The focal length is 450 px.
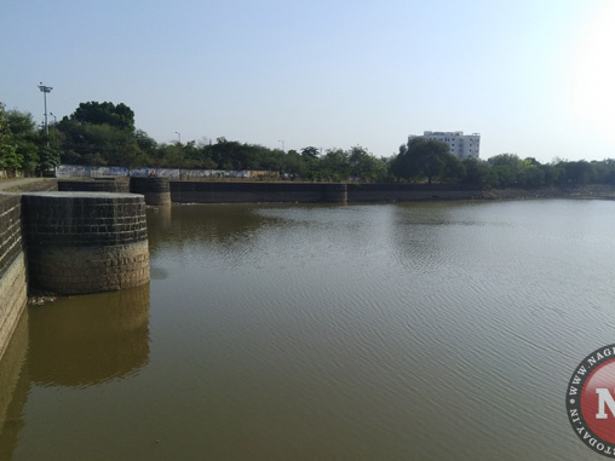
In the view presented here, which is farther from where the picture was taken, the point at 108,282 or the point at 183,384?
the point at 108,282

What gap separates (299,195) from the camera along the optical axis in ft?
203

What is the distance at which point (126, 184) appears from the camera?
135 ft

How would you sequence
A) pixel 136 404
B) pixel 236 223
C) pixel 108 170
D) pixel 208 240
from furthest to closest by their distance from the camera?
pixel 108 170
pixel 236 223
pixel 208 240
pixel 136 404

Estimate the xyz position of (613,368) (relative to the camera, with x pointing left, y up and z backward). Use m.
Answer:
(-6.93, -3.13, -10.05)

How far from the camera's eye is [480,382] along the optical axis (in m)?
9.41

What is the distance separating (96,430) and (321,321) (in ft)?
22.1

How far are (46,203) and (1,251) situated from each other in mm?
3709

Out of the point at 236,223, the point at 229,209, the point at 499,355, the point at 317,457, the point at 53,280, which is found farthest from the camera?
the point at 229,209

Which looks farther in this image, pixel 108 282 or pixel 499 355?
pixel 108 282

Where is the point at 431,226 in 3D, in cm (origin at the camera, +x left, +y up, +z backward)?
(-1037, 31, -3746)

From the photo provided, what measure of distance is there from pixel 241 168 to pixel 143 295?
2460 inches

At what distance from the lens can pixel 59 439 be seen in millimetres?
7217

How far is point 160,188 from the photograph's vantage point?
46.4 metres

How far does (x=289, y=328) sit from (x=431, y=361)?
386 cm

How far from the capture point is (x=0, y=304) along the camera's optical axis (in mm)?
9809

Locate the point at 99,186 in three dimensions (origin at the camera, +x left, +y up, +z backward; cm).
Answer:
(1521, 320, -3366)

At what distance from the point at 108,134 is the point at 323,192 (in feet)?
105

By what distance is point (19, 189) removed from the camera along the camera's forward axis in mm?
21186

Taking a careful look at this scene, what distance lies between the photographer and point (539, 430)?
776cm

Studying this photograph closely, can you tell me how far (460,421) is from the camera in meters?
7.92

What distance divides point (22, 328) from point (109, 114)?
75.9m

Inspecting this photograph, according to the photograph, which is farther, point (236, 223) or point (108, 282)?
point (236, 223)
